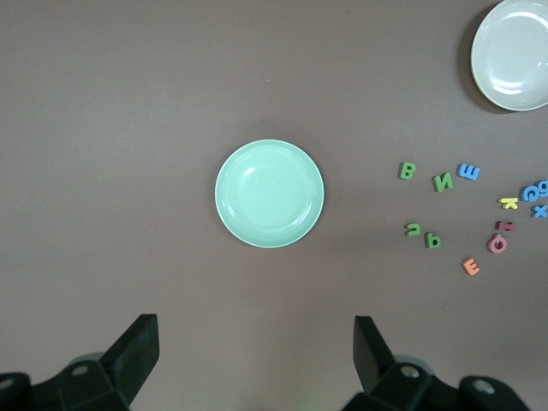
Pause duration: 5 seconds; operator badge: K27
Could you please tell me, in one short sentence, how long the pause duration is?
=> The pause duration is 5 seconds.
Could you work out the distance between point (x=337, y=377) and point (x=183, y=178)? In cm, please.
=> 51.8 cm
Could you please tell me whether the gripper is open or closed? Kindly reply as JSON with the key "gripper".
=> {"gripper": "open"}
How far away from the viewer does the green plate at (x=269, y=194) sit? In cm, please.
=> 63.1 cm
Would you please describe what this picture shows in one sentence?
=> A robot gripper's two dark fingers are seen above a plain greyish surface with two round plates and a scattering of colourful letters.
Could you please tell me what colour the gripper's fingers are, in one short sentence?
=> The gripper's fingers are black.
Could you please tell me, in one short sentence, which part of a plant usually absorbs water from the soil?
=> A plant's roots usually absorb water from the soil.
